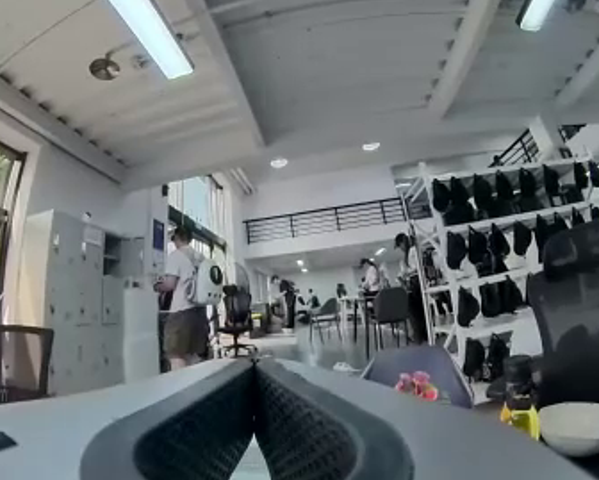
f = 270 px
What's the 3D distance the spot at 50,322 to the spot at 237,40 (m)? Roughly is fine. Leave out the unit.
2.56

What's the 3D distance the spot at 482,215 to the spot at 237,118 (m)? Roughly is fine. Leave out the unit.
2.48

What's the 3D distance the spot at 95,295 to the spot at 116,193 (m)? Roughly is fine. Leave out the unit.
1.67

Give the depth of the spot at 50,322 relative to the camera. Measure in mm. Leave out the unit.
1452

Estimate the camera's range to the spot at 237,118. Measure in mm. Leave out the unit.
2647

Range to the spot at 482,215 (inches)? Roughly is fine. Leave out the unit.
82

